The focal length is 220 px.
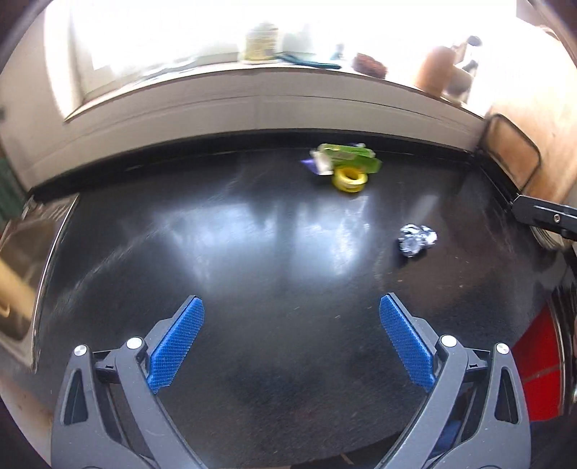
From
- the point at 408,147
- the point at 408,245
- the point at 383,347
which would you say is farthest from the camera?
the point at 408,147

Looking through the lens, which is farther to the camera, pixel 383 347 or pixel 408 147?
pixel 408 147

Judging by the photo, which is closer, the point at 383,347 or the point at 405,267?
the point at 383,347

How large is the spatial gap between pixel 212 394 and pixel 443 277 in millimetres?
349

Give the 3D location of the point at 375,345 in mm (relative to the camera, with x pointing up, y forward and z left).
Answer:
(-128, 220, -99)

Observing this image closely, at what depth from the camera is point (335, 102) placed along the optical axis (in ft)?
1.26

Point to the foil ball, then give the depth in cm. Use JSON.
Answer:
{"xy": [417, 240], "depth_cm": 27.8}

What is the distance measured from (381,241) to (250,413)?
0.937 ft

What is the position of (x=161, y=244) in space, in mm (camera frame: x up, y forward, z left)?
(-14, 281, 184)

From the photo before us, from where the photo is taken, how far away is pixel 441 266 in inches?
11.40

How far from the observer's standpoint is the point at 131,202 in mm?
327

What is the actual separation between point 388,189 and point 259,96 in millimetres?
302

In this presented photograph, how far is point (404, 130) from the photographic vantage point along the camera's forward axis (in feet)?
1.47

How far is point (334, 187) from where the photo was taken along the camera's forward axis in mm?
375

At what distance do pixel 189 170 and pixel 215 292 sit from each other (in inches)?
10.18

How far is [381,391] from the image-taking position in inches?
7.30

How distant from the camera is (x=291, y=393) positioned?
185 millimetres

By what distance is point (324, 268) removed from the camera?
0.913 feet
